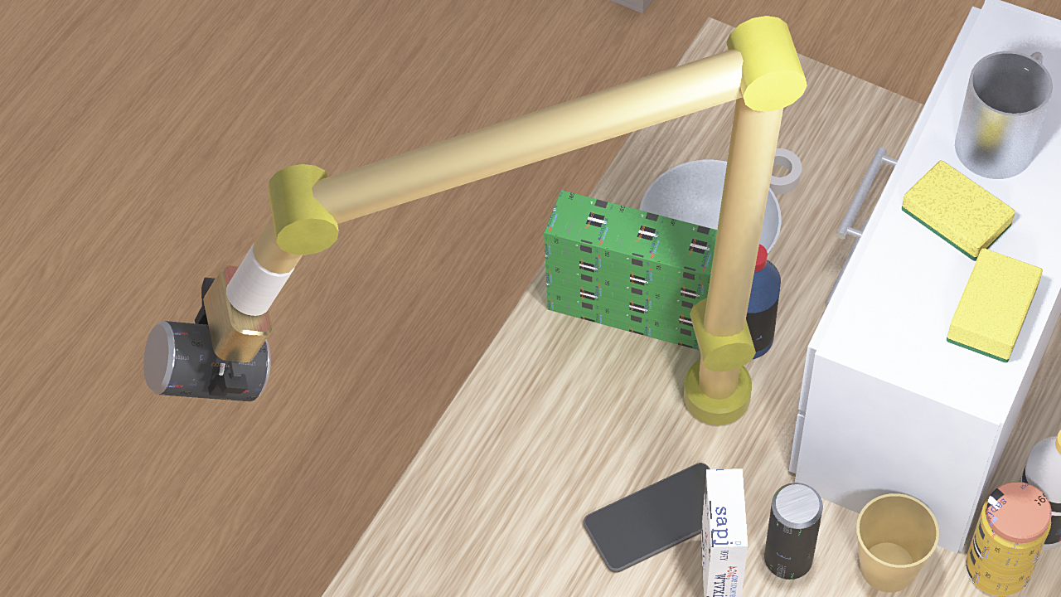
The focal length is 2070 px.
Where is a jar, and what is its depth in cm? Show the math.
Position in the image: (1009, 538)
Edges: (975, 527), (1041, 549)
Size in pixels = √((1041 - 975)² + (549 - 527)²) = 70 px
True size ≈ 6.9 cm
Distance = focal length · true size / size in pixels = 2070 · 6.9 / 70 = 204.0 cm
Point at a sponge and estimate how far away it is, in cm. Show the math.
Position in the image: (994, 305)
Edges: (975, 352), (1012, 258)
Size in pixels = √((1012 - 975)² + (352 - 258)²) = 101 px
True size ≈ 10.5 cm
Distance = focal length · true size / size in pixels = 2070 · 10.5 / 101 = 215.2 cm
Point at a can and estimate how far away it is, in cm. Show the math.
Position in the image: (792, 531)
Edges: (768, 526), (817, 535)
Size in pixels = √((817 - 768)² + (535 - 526)²) = 50 px
True size ≈ 5.1 cm
Distance = focal length · true size / size in pixels = 2070 · 5.1 / 50 = 211.1 cm
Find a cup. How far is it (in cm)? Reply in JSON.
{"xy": [894, 541], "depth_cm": 225.2}
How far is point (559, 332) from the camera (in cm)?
241.9
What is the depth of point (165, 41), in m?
3.76
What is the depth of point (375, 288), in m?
3.46
